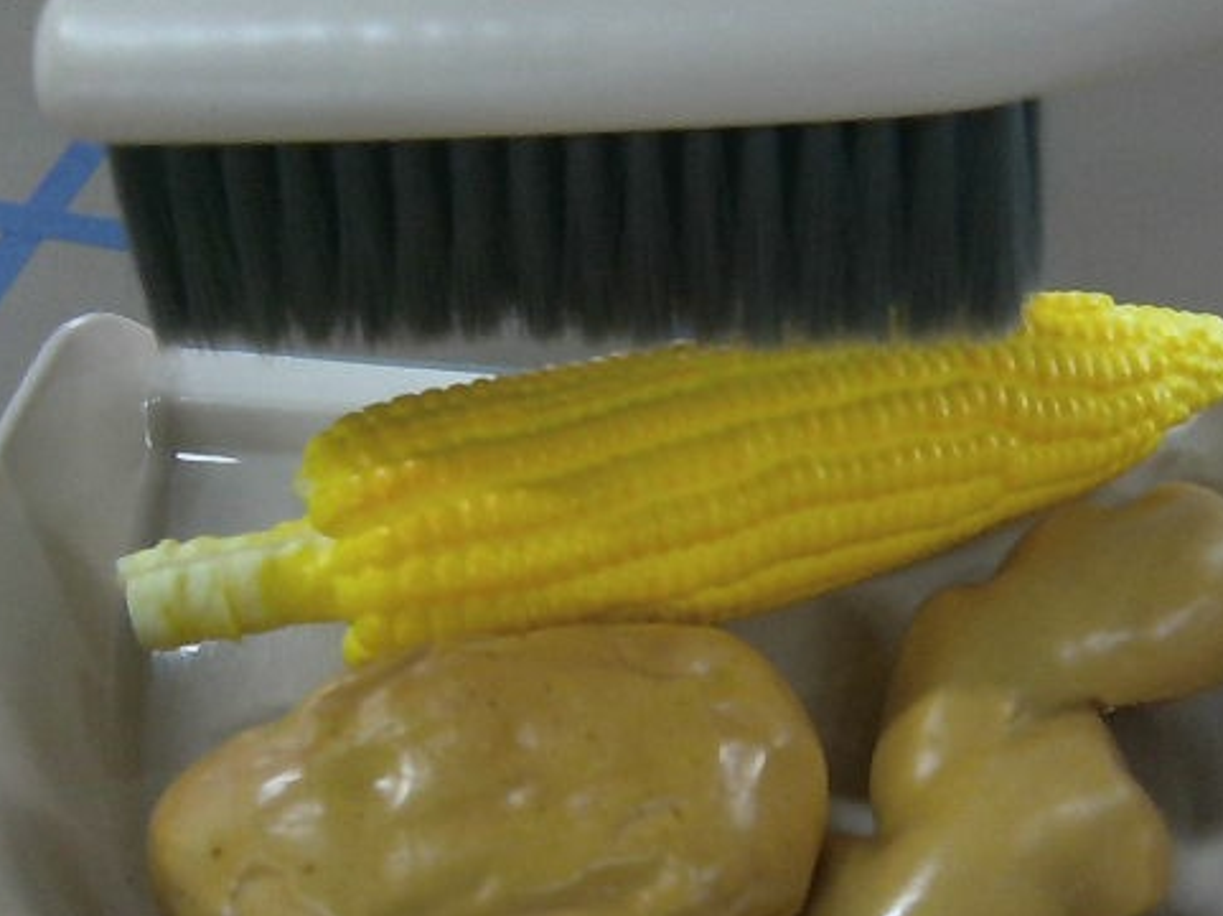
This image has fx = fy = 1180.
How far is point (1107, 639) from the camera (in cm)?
19.7
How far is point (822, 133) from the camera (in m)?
0.13
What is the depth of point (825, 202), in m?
0.13
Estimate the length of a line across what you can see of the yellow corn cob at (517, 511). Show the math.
True span ≈ 18.1 cm
Edges: (120, 572), (1211, 406)
Span in pixels = √((1211 - 120)² + (572 - 406)²) = 1104 px
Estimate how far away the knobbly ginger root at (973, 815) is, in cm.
17.6
